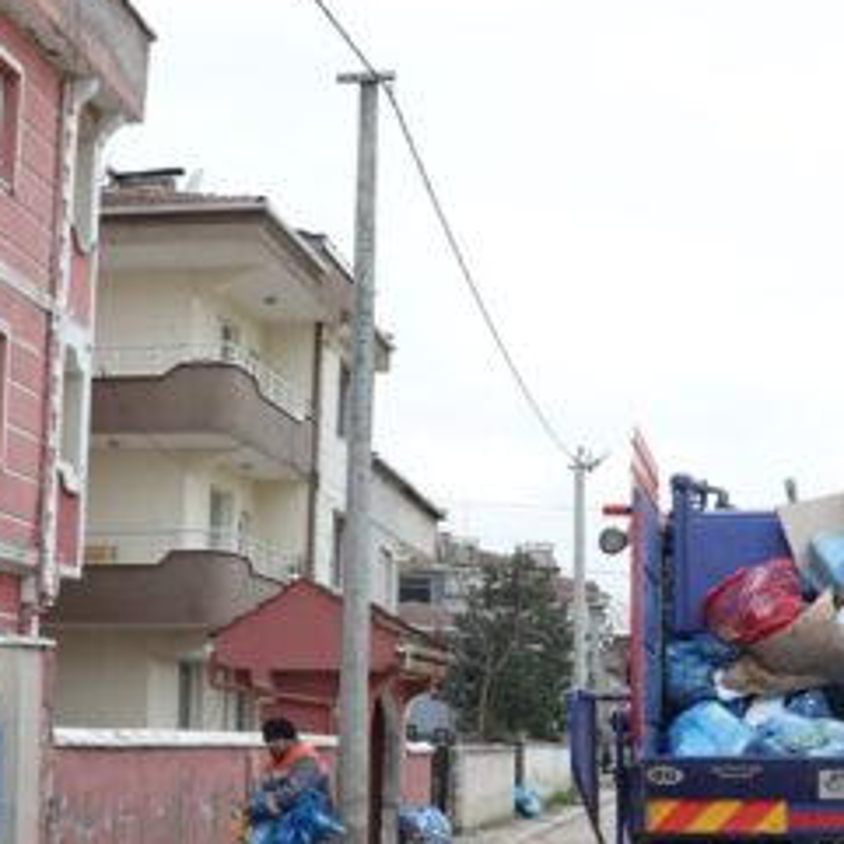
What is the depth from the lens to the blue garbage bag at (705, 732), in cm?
812.5
